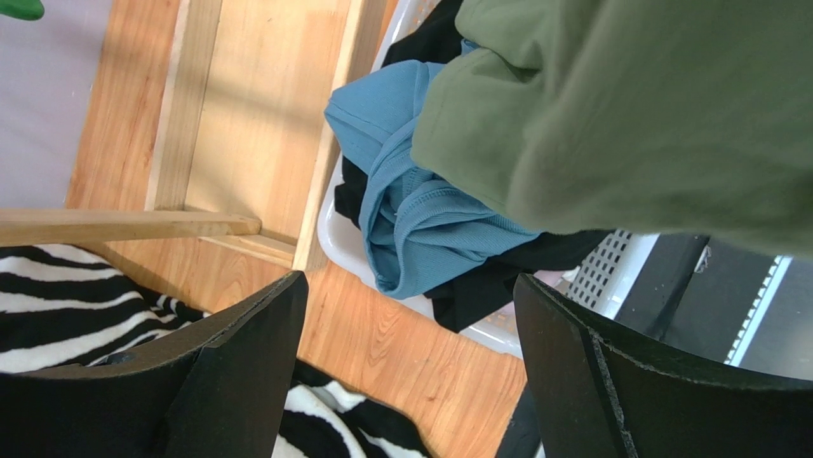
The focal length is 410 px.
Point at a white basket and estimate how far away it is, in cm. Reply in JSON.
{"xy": [613, 263], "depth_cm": 33.5}
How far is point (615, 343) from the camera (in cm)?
8.5
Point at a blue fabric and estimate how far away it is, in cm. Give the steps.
Location: (433, 233)
Opposite edges: (367, 75), (463, 272)
Size in pixels = √((463 − 367)² + (272 − 75)²) = 219 px
True size ≈ 17.5 cm
Distance from the camera = focal length × true size / size in pixels = 410 × 17.5 / 219 = 32.8 cm
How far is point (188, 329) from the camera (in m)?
0.092
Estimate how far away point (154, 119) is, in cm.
56.9
